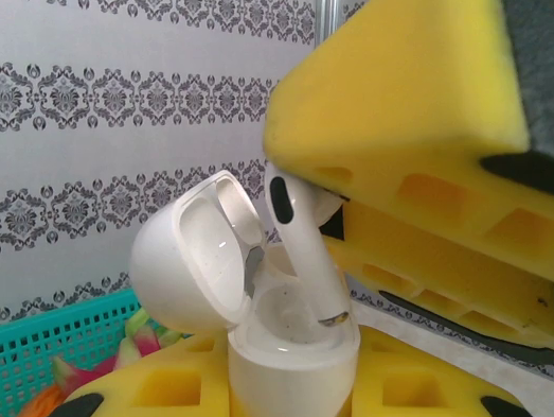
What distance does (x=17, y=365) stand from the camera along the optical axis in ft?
1.448

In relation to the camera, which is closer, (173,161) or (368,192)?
(368,192)

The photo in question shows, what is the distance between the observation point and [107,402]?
0.062 m

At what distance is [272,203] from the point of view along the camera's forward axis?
0.220ft

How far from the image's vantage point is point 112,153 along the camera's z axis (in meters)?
0.535

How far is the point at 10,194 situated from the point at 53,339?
165 millimetres

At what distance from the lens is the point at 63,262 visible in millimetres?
516

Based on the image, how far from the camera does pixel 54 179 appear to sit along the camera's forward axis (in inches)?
19.35

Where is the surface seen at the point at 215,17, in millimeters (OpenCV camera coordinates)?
(-90, -279, 604)

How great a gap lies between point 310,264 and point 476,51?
3.7 cm

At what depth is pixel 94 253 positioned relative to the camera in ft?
1.782

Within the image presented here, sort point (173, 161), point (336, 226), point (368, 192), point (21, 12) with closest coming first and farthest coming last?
point (368, 192)
point (336, 226)
point (21, 12)
point (173, 161)

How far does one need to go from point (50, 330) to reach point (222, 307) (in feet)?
1.573

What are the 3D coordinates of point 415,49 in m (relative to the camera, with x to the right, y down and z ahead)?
(0.016, -0.019, 0.048)

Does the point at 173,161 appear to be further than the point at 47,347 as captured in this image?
Yes

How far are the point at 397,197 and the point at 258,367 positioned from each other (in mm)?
31

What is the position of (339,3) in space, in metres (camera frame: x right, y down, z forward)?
(0.113, -0.368, 0.736)

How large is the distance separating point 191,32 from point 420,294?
576 mm

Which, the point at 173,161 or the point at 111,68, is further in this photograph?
the point at 173,161

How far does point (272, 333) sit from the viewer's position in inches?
2.63

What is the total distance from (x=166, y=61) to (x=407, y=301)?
0.546 metres

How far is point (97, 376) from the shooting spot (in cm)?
37.7

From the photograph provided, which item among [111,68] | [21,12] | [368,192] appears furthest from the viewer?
[111,68]
